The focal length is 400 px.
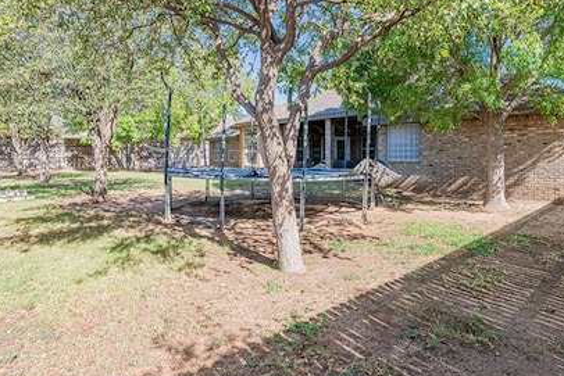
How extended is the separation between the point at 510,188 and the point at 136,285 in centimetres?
1227

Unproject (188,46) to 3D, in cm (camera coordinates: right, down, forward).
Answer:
(-183, -280, 770)

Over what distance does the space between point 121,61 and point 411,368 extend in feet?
33.5

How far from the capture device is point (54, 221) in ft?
29.7

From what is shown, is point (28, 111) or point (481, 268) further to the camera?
point (28, 111)

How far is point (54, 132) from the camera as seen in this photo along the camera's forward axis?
706 inches

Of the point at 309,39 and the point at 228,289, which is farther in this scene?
the point at 309,39

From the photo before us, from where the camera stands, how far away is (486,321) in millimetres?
3897

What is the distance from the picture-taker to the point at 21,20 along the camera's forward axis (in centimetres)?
1004

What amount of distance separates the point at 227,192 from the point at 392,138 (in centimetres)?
706

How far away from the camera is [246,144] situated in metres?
25.9

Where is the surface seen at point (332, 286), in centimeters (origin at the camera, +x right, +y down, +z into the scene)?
(63, 118, 492)

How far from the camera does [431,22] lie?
512 centimetres

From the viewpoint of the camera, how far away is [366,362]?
3.21 m

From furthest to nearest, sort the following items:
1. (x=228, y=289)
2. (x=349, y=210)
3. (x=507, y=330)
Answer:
1. (x=349, y=210)
2. (x=228, y=289)
3. (x=507, y=330)

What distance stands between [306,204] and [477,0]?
899 centimetres

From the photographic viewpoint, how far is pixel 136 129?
27.7 meters

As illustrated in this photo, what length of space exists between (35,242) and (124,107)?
566 centimetres

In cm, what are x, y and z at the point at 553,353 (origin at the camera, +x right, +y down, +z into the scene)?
(226, 136, 330)

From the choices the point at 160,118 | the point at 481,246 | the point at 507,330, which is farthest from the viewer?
the point at 160,118

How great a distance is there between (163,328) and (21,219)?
23.0ft

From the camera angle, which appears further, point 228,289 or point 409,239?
point 409,239

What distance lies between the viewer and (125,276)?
5.36m
